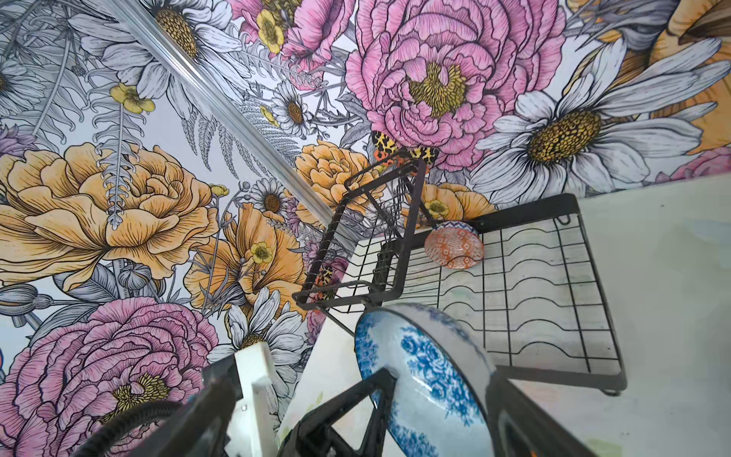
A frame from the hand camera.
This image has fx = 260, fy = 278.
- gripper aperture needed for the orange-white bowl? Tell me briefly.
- 11.1 centimeters, roughly.
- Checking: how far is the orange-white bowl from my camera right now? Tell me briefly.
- 50.4 centimeters from the camera.
